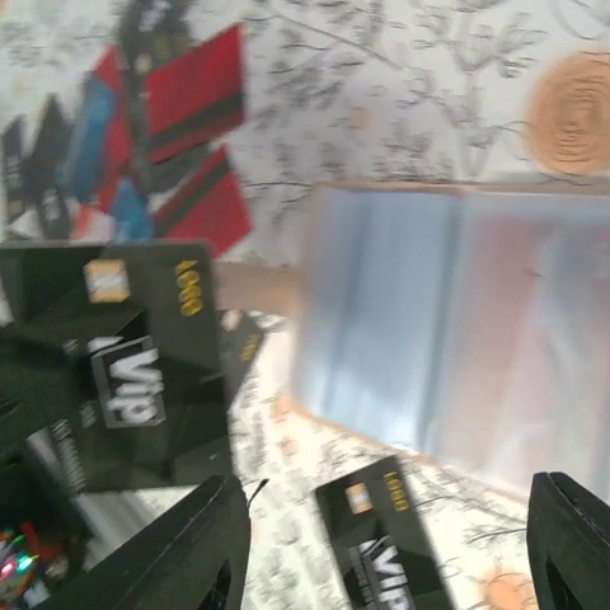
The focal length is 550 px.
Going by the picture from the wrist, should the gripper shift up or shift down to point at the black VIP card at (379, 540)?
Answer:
down
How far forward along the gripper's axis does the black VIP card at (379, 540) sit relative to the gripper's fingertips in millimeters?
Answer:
88
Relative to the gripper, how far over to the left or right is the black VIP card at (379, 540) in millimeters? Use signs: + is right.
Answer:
-6
